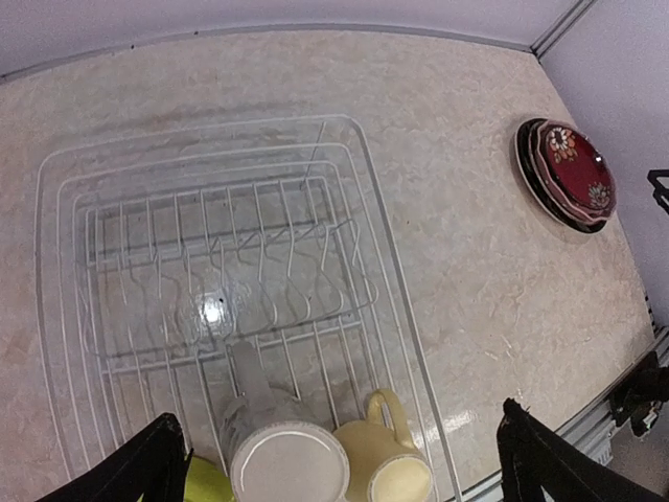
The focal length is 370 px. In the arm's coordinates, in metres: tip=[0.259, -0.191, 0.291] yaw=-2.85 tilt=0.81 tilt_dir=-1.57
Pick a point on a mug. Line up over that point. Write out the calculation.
Mug: pixel (391, 471)
Going straight down, the gripper lands at: (258, 386)
Error right in the image ≈ 0.088 m
Error up in the image ≈ -0.063 m
Image right, in the arm's axes = (cos(yaw), sin(yaw)) = (cos(-2.85), sin(-2.85)) = (-0.958, -0.287)
Image up, in the arm's axes = (-sin(yaw), cos(yaw)) = (0.287, -0.958)
Move = error right × image right + error up × image up = 0.088 × (-0.958, -0.287) + (-0.063) × (0.287, -0.958) = (-0.102, 0.035) m
Target = tip + move = (0.259, -0.191) + (-0.102, 0.035) = (0.157, -0.156) m
Length of the move = √((-0.102)² + 0.035²) = 0.108 m
Lined up before the move (within 0.02 m)? 0.108 ≥ 0.02, so no
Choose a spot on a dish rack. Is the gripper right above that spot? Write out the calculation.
Dish rack: pixel (186, 241)
Going straight down, the gripper lands at: (258, 386)
Error right in the image ≈ -0.084 m
Error up in the image ≈ 0.152 m
Image right, in the arm's axes = (cos(yaw), sin(yaw)) = (cos(-2.85), sin(-2.85)) = (-0.958, -0.287)
Image up, in the arm's axes = (-sin(yaw), cos(yaw)) = (0.287, -0.958)
Move = error right × image right + error up × image up = -0.084 × (-0.958, -0.287) + 0.152 × (0.287, -0.958) = (0.124, -0.122) m
Target = tip + move = (0.259, -0.191) + (0.124, -0.122) = (0.383, -0.313) m
Length of the move = √(0.124² + (-0.122)²) = 0.174 m
Lined up (within 0.02 m)? 0.174 ≥ 0.02, so no
